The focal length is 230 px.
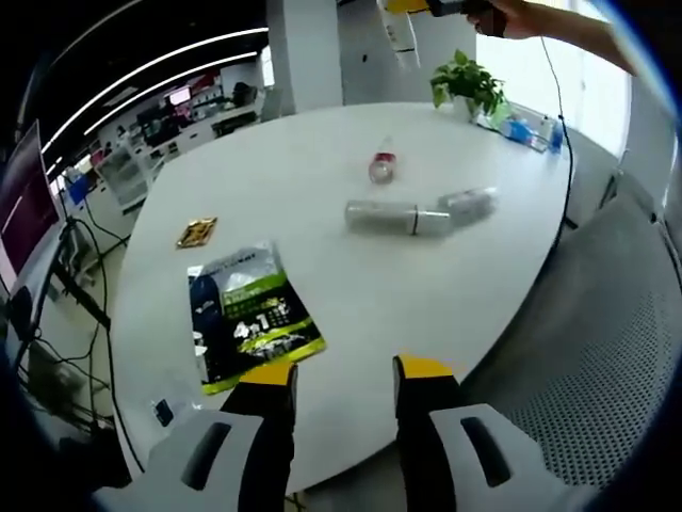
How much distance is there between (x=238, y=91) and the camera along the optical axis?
2615 mm

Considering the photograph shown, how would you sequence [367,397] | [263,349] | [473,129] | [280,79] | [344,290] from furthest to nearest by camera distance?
[280,79], [473,129], [344,290], [263,349], [367,397]

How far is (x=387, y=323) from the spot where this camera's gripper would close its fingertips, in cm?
6.8

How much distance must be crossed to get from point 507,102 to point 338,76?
239.9 cm

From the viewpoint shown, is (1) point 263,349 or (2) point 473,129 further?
(2) point 473,129

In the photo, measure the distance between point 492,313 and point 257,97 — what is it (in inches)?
159.92

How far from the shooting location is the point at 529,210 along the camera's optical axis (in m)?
0.29

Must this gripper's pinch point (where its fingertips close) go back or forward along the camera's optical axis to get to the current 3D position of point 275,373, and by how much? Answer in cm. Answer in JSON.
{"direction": "back", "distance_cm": 3.5}

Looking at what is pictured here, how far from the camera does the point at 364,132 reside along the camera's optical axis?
59.3 centimetres

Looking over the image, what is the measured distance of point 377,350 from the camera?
0.16m

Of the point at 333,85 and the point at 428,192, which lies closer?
the point at 428,192

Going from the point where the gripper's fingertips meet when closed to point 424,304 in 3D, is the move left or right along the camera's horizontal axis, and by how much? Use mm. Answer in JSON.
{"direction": "right", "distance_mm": 74}

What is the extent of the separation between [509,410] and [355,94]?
12.521ft

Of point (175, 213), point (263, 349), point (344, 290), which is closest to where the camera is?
point (263, 349)

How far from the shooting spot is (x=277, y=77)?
7.222 ft

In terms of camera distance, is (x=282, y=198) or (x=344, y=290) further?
(x=282, y=198)

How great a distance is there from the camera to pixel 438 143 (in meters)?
0.52

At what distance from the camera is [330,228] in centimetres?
27.3

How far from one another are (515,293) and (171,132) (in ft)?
9.15

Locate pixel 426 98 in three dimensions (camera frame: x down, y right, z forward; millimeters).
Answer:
(-1896, 987, 2114)

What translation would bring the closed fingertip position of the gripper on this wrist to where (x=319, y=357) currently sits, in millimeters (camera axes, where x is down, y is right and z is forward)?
(28, -17, 38)

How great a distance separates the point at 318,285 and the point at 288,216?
0.424 ft

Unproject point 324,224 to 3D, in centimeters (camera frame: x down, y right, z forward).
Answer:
(-3.9, -2.5, 27.9)

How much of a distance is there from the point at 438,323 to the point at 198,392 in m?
0.21

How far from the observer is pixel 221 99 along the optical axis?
11.779 ft

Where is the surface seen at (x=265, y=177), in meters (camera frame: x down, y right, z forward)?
(-0.152, -0.153, 0.401)

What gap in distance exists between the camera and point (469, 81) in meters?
0.68
